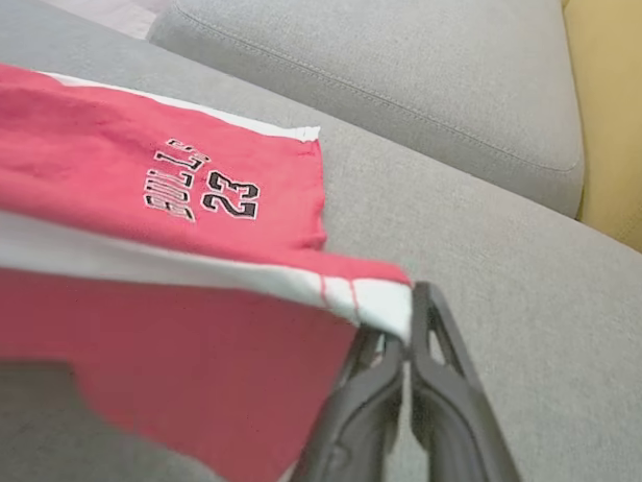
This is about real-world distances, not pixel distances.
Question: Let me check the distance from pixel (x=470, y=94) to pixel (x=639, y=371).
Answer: 40.1 cm

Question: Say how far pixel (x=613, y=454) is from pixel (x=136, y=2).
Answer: 142.5 cm

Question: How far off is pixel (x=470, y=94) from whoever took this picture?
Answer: 61.3 cm

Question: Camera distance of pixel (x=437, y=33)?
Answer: 68.3 cm

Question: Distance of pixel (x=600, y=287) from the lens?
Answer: 37.2 cm

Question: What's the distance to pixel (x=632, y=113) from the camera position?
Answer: 59.5 cm

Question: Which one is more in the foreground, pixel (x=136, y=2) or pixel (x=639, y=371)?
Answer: pixel (x=639, y=371)

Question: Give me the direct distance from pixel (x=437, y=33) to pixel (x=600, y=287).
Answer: 44.7 cm

